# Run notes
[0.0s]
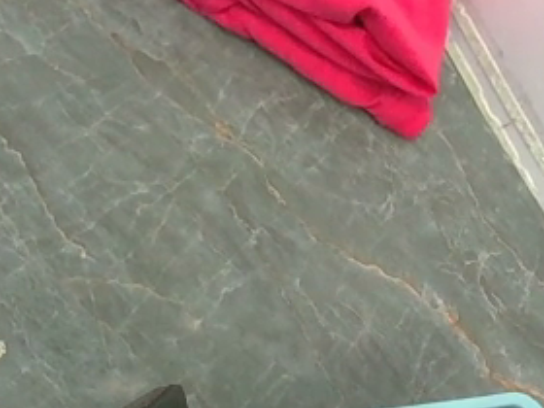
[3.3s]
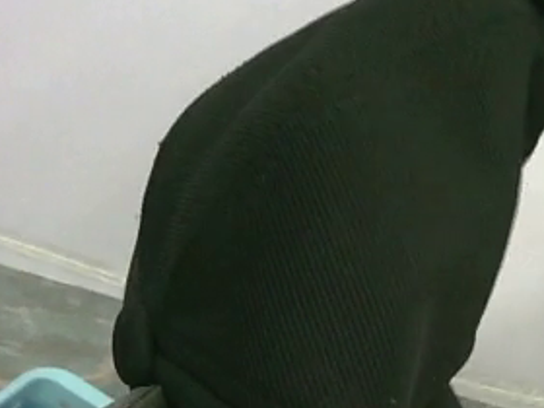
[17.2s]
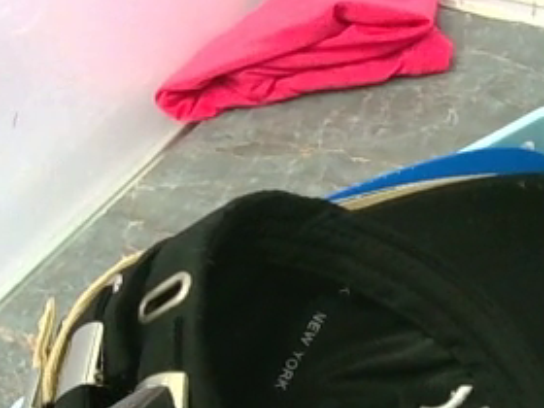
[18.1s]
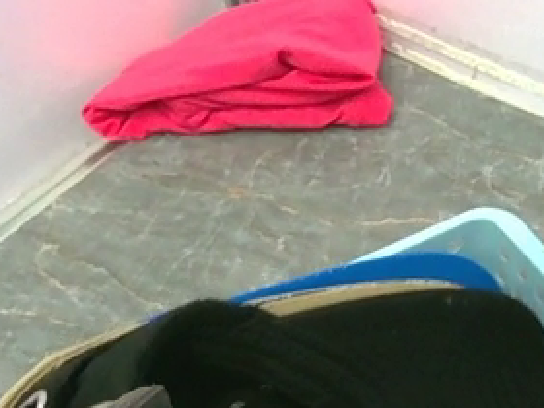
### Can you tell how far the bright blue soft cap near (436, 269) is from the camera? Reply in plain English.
Around 33.7 centimetres.

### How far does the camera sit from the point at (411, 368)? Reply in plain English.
It's about 30.6 centimetres away.

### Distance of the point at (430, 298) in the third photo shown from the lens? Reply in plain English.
The camera is 29.7 centimetres from the point at (430, 298) in the third photo shown.

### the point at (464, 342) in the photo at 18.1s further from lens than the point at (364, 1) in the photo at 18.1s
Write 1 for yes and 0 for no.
0

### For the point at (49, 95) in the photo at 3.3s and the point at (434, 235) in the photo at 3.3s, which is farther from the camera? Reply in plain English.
The point at (49, 95) in the photo at 3.3s lies farther out.

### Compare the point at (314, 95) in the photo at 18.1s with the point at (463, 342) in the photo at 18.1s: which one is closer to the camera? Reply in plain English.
Should be the point at (463, 342) in the photo at 18.1s.

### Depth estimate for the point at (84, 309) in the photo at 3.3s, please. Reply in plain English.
Estimated at 61.7 centimetres.

